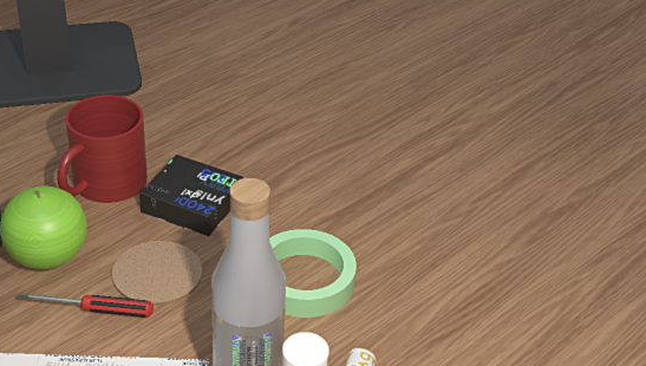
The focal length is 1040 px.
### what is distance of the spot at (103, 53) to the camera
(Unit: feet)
About 4.4 feet.

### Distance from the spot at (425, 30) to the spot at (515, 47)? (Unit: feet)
About 0.4 feet.

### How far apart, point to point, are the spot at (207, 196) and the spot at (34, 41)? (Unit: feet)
About 1.1 feet.

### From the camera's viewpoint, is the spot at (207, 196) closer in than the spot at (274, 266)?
No.

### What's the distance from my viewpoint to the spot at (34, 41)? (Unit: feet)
About 4.1 feet.

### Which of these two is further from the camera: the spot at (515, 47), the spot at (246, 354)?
The spot at (515, 47).

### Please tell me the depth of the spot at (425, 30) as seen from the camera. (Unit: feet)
About 4.7 feet.

